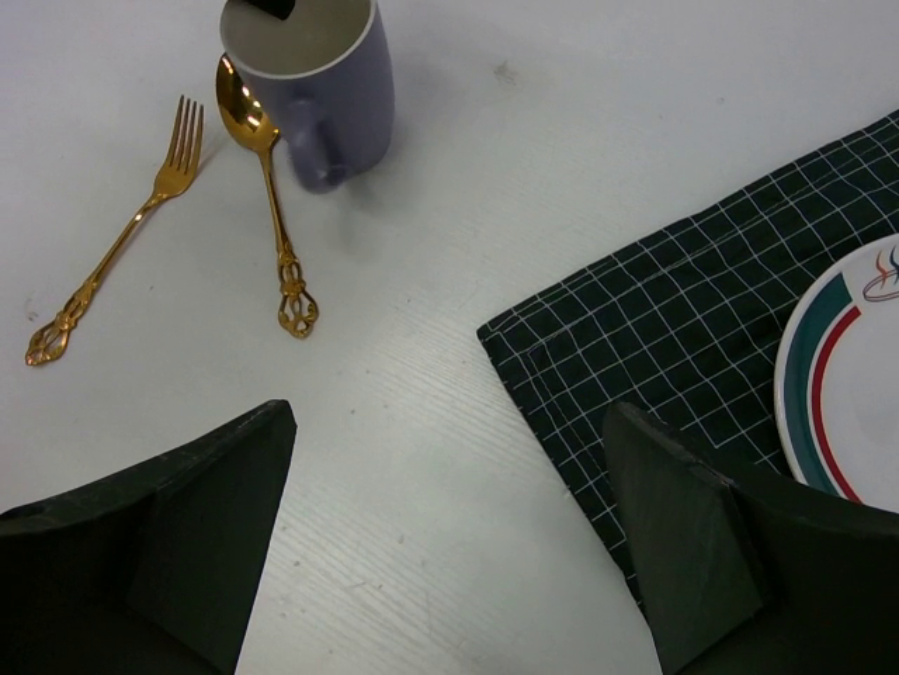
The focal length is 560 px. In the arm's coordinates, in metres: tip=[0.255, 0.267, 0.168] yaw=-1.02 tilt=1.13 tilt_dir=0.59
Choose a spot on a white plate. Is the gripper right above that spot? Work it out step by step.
White plate: at (843, 380)
Going straight down, the gripper lands at: (480, 454)
Error right in the image ≈ 0.194 m
Error up in the image ≈ 0.036 m
Image right, in the arm's axes = (cos(yaw), sin(yaw)) = (cos(-1.02), sin(-1.02)) = (0.523, -0.852)
Image up, in the arm's axes = (-sin(yaw), cos(yaw)) = (0.852, 0.523)
Move = error right * image right + error up * image up = 0.194 * (0.523, -0.852) + 0.036 * (0.852, 0.523) = (0.132, -0.146) m
Goal = tip + move = (0.255, 0.267) + (0.132, -0.146) = (0.387, 0.121) m
Length of the move = sqrt(0.132^2 + (-0.146)^2) = 0.197 m
Lined up (within 0.02 m)? 0.197 >= 0.02, so no
